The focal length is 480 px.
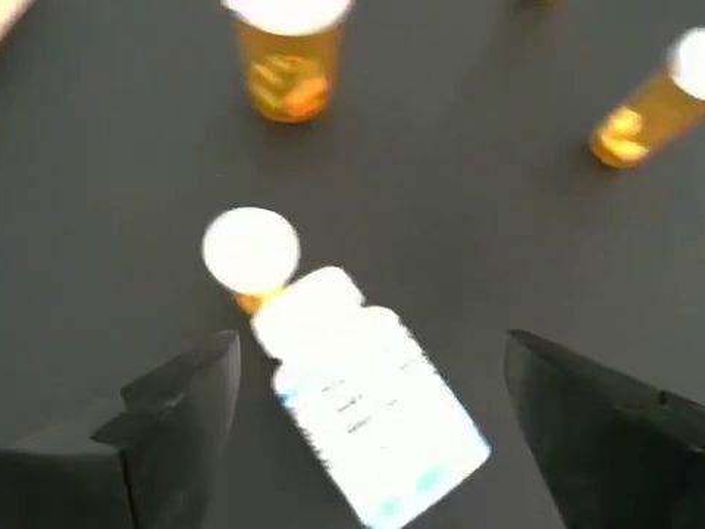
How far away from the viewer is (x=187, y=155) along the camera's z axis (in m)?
0.215

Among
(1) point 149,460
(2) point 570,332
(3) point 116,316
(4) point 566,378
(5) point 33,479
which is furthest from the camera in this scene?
(2) point 570,332

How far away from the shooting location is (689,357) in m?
0.215

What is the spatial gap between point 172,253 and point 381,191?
0.098 metres

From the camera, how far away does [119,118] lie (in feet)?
0.710

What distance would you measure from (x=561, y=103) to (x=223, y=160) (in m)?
0.171

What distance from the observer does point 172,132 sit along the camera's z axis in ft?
0.713

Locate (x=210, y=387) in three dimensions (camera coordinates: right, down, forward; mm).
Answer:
(-25, 22, 83)

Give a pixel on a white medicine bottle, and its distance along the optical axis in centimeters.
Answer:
[366, 397], 15.0 centimeters

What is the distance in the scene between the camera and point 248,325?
197 millimetres

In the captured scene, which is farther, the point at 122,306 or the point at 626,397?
the point at 122,306

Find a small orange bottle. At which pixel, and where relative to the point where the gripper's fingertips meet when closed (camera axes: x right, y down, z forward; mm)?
(250, 254), offset (-35, -22, 36)

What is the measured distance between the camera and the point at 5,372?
0.180 meters

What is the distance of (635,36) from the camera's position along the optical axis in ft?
0.862

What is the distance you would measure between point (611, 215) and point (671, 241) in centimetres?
3.0

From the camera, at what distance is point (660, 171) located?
0.788 feet

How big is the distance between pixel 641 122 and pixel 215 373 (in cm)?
21.3

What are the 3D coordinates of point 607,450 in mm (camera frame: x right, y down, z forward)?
(39, 28, 74)

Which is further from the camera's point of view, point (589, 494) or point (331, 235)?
point (331, 235)
